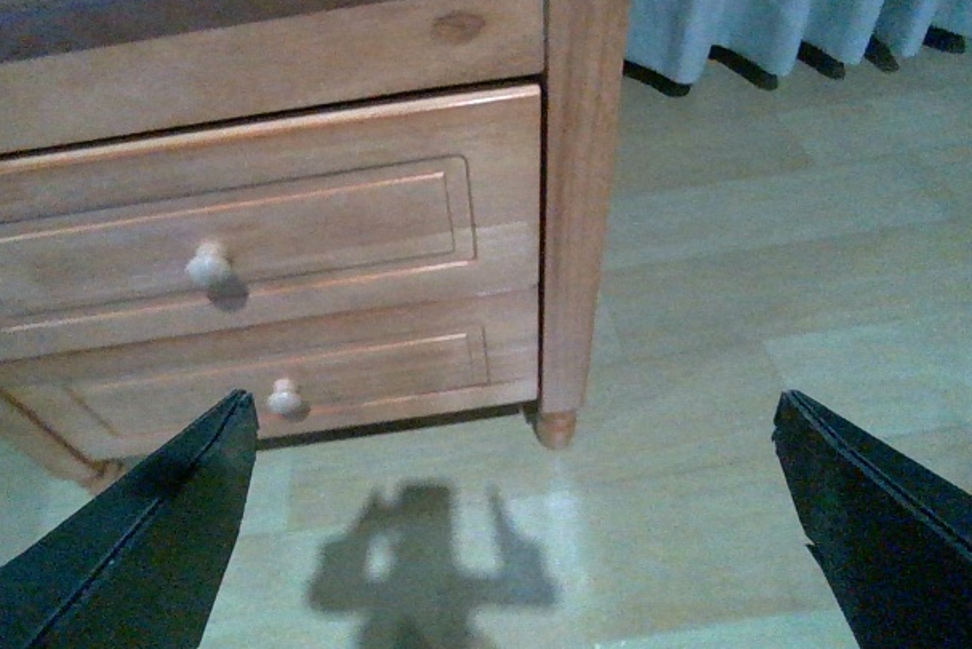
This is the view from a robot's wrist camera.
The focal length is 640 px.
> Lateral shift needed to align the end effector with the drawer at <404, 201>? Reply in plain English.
To line the gripper up with the drawer at <404, 201>, it needs to move 0.038 m to the left.
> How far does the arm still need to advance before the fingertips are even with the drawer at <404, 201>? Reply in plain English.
The drawer at <404, 201> lies ahead of the gripper tips, along the gripper axis, by 0.236 m.
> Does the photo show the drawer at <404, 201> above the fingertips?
Yes.
